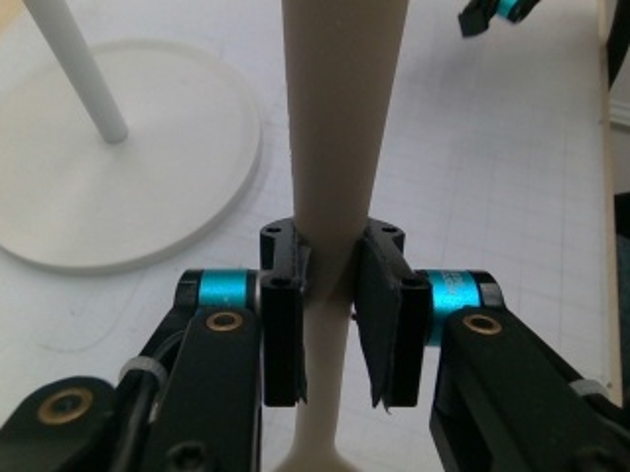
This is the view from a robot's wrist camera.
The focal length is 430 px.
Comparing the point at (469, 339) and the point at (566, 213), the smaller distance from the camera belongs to the point at (469, 339).
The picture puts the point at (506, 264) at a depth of 27 centimeters.
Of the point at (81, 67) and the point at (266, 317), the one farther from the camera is the point at (81, 67).
